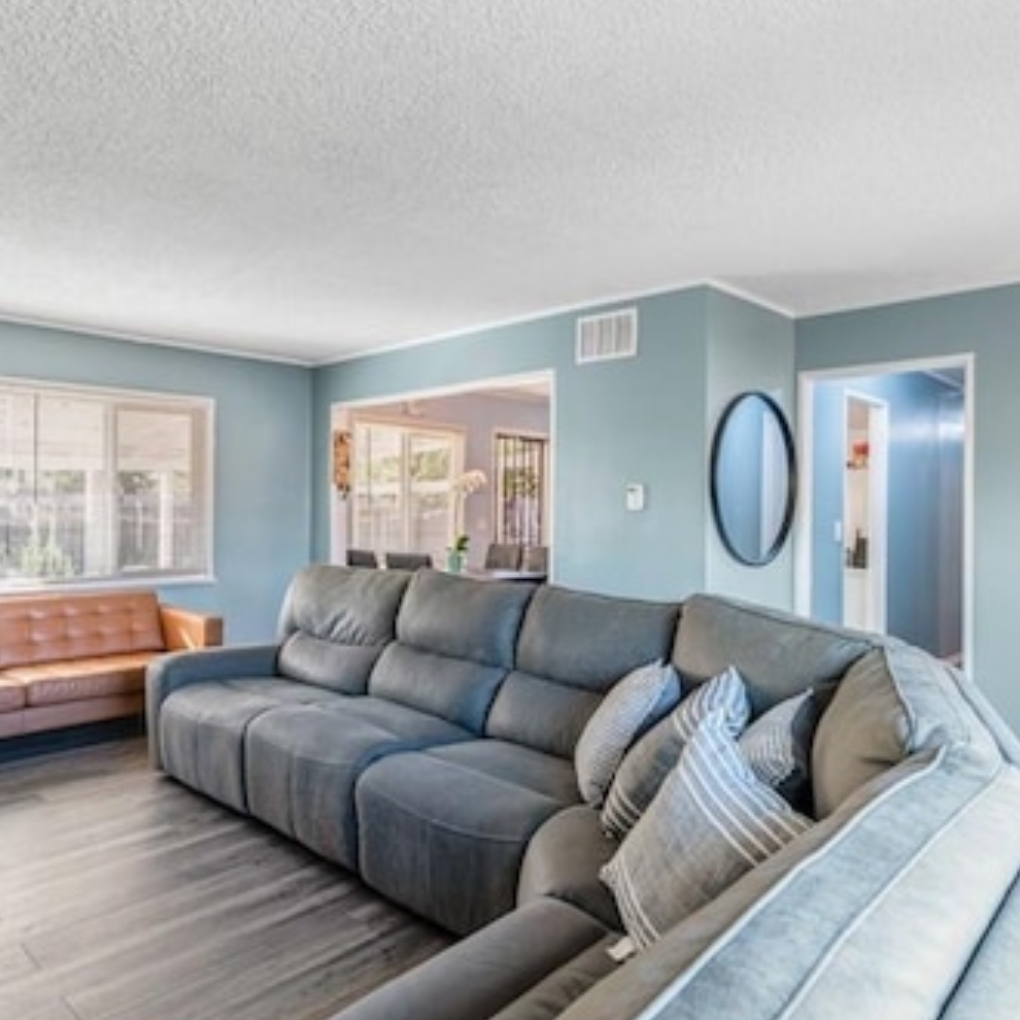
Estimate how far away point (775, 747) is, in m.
1.965
